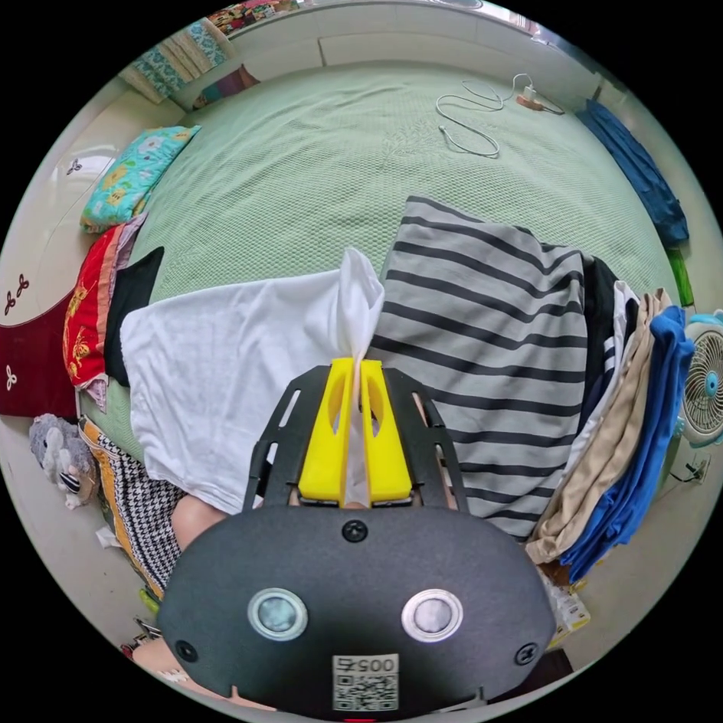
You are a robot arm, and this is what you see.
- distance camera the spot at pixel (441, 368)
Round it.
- 0.18 m.
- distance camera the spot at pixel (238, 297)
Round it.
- 0.25 m.
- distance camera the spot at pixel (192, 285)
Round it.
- 0.26 m.
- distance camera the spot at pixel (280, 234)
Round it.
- 0.25 m.
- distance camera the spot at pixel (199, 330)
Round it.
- 0.25 m.
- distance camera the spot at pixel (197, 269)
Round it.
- 0.26 m.
